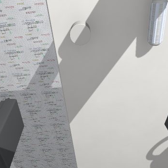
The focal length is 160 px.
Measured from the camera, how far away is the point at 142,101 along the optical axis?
315 millimetres

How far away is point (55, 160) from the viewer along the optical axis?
5.903 feet

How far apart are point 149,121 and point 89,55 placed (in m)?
0.197

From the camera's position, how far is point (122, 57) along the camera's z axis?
0.266 meters

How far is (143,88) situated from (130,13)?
136 millimetres

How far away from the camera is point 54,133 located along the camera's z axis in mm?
1557

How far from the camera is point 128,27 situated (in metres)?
0.240

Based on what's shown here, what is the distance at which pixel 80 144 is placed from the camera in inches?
15.21

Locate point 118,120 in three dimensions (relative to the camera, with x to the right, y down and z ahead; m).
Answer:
(0.074, 0.078, 0.343)

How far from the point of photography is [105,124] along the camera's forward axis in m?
0.349

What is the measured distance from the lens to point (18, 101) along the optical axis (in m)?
1.336

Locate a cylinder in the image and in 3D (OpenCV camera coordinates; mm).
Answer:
(80, 32), at (-5, -71, 220)

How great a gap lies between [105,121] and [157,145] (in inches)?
5.89

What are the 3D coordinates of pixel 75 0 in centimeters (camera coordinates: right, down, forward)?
(-1.2, -11.5, 21.9)

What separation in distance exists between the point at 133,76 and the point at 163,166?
302 mm
